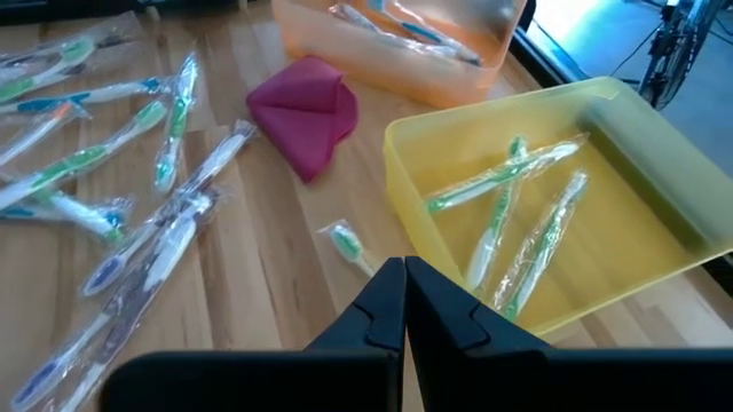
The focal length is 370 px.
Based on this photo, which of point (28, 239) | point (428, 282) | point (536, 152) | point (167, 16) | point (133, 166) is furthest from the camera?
point (167, 16)

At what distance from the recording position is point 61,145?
1.082 ft

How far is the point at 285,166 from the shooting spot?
34.4 centimetres

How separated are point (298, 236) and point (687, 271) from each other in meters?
0.337

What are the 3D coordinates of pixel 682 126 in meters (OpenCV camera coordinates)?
(1.471, -0.378, 1.753)

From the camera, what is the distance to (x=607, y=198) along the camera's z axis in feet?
1.165

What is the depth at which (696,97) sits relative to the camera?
6.181 feet

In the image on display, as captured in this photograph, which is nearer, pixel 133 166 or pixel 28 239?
pixel 28 239

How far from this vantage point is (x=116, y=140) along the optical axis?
338 millimetres

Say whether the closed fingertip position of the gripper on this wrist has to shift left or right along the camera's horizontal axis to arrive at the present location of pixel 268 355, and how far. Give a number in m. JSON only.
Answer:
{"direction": "left", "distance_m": 0.020}

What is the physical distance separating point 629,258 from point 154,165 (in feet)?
1.408

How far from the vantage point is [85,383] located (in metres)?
0.232

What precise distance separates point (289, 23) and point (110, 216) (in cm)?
25.9

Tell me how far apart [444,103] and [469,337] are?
36.6 centimetres

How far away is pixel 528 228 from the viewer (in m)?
0.326

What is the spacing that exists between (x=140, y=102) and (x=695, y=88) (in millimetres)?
2529

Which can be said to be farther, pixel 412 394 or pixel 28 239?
pixel 28 239

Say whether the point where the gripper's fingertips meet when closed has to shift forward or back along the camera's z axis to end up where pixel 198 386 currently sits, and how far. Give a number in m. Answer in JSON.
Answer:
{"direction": "back", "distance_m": 0.075}

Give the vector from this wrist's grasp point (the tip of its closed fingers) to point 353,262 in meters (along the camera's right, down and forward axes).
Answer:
(-0.027, 0.027, 0.187)

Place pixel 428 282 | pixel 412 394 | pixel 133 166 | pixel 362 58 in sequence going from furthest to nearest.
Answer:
pixel 362 58 > pixel 133 166 > pixel 412 394 > pixel 428 282

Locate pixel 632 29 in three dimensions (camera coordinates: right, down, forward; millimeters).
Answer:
(1564, -1068, 2219)

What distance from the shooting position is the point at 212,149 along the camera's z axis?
0.347 m

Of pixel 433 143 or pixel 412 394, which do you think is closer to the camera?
pixel 412 394

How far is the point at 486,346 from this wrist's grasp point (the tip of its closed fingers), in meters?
0.053

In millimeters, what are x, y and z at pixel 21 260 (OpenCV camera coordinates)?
(-263, 41, 273)

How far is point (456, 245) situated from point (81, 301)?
0.935 ft

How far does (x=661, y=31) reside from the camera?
1.505 meters
